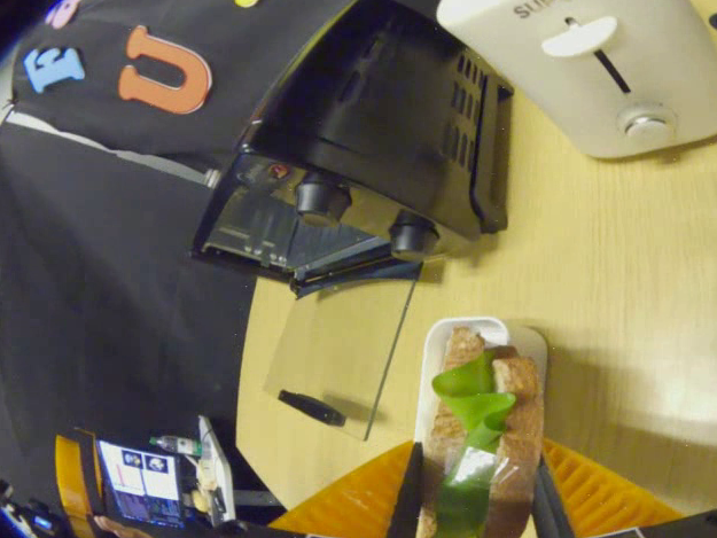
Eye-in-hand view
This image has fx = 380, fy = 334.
<question>Tell me whether the sandwich near <481, 441> is closer to the camera than the spot at pixel <242, 87>.</question>
<answer>yep</answer>
<question>Tell me whether the spot at pixel <482, 165> is closer to the camera than the spot at pixel <341, 193>.</question>
<answer>nope</answer>
<question>Tell me whether the electric oven near <372, 142> is closer to the camera than the spot at pixel <201, 302>.</question>
<answer>yep</answer>
<question>Tell me whether the spot at pixel <624, 348> is closer to the camera than the spot at pixel <376, 441>.</question>
<answer>yep</answer>
<question>Estimate the distance that separates the electric oven near <372, 142> and the sandwich near <481, 441>. [inches] Tell me briefly.</question>
<answer>7.3 inches or so.</answer>
